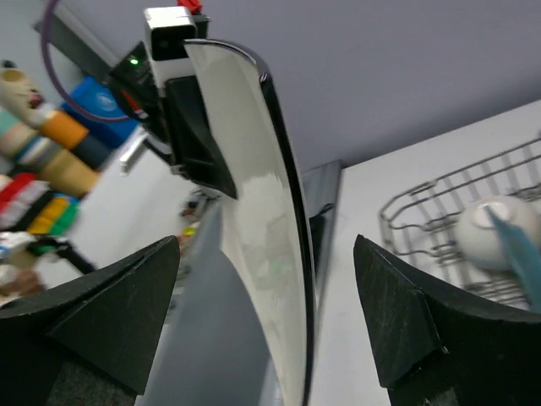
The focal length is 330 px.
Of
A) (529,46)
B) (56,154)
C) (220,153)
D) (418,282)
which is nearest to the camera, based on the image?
(418,282)

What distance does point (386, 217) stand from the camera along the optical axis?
27.25 inches

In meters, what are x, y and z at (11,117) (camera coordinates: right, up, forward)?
(-1.721, 0.538, 2.128)

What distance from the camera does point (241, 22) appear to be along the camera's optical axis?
0.700 m

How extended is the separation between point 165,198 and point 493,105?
242.5 centimetres

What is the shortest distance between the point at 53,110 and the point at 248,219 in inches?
105.26

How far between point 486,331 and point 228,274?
0.908 metres

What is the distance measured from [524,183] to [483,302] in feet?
1.977

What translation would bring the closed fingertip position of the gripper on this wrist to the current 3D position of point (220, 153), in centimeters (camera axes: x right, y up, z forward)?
(-4.6, 6.1, 15.1)

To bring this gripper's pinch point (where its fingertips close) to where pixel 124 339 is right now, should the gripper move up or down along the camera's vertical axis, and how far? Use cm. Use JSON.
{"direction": "down", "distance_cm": 2.2}

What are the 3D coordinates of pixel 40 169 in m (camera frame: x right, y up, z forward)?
(-1.572, 0.210, 2.188)

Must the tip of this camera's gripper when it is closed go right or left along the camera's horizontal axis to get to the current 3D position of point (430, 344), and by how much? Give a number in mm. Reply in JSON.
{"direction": "right", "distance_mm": 39}

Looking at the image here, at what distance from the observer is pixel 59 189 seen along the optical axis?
7.412 ft

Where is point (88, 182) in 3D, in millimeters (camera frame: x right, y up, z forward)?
(-1353, 135, 2364)

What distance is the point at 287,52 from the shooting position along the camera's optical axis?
727mm

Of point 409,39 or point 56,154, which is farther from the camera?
point 56,154

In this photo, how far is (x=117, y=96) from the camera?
39.4 centimetres

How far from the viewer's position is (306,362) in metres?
0.162

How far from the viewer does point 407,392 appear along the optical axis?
85 millimetres

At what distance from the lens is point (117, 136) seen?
260.4 cm

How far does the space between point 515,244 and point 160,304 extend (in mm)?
340

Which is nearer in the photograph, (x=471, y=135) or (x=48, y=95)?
(x=471, y=135)

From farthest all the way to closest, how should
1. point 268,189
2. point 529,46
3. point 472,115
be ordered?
1. point 472,115
2. point 529,46
3. point 268,189

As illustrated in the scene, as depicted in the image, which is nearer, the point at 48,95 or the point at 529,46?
the point at 529,46

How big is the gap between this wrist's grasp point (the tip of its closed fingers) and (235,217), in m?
0.150

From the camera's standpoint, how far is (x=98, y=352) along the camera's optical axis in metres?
0.083
